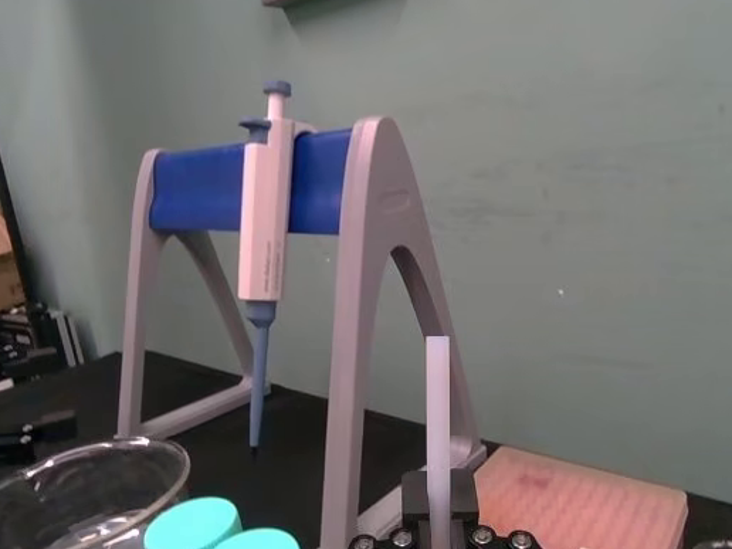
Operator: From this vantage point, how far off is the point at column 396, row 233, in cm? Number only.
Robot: 35.1
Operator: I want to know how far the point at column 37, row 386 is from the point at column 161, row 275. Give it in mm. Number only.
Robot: 566
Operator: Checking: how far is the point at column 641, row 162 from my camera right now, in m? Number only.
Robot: 0.593
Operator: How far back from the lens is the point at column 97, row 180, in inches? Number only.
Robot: 53.8
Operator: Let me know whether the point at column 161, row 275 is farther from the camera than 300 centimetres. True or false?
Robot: false
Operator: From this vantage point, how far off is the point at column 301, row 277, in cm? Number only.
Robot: 96.1
